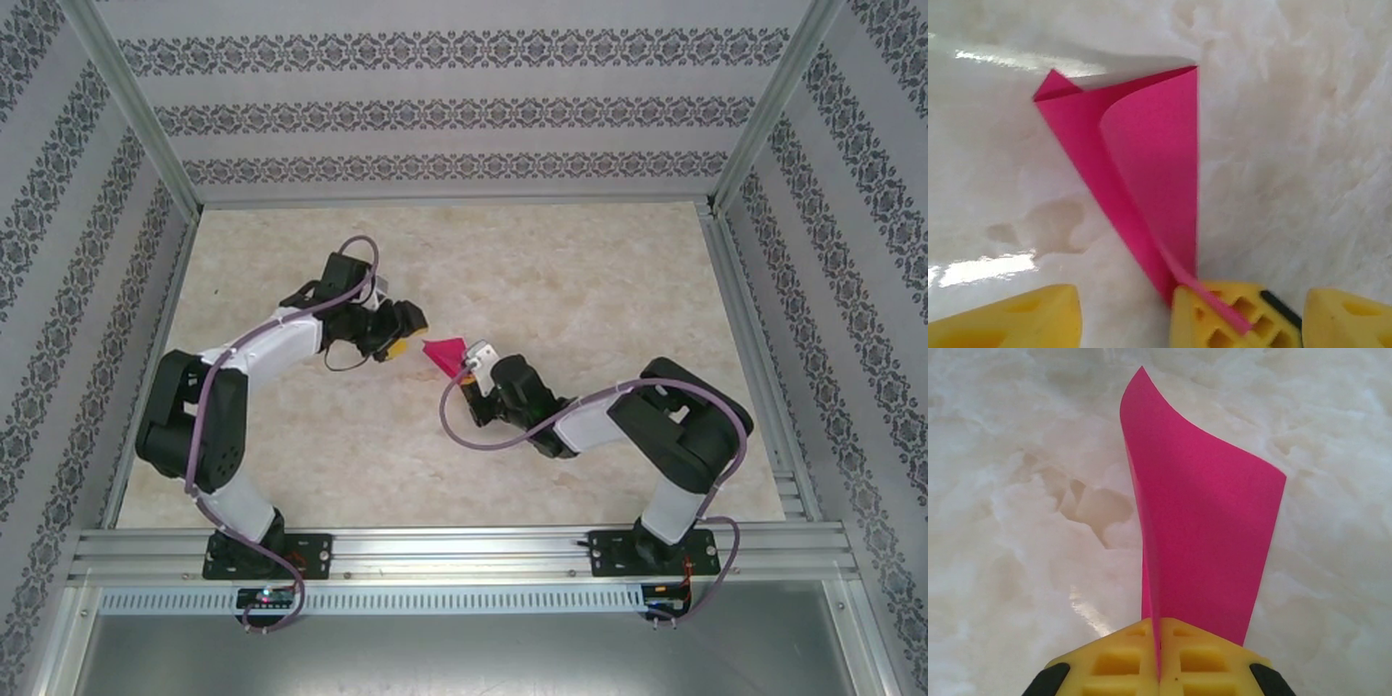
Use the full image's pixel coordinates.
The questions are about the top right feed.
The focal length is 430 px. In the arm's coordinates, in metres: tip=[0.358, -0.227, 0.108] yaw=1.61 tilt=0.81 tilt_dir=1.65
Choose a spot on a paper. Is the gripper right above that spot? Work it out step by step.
Paper: at (1148, 147)
Where the gripper would land: (1003, 171)
Error right in the image ~ 0.064 m
Error up in the image ~ -0.011 m (as if seen from straight overhead; perspective puts the point's pixel above the landing spot)
Image right, in the arm's axes = (cos(yaw), sin(yaw)) = (cos(1.61), sin(1.61)) = (-0.039, 0.999)
Image up, in the arm's axes = (-sin(yaw), cos(yaw)) = (-0.999, -0.039)
Move = error right * image right + error up * image up = 0.064 * (-0.039, 0.999) + (-0.011) * (-0.999, -0.039) = (0.008, 0.064) m
Goal = tip + move = (0.358, -0.227) + (0.008, 0.064) = (0.366, -0.163) m
Distance to move = sqrt(0.008**2 + 0.064**2) = 0.064 m
Lined up (within 0.02 m)? 0.064 >= 0.02, so no
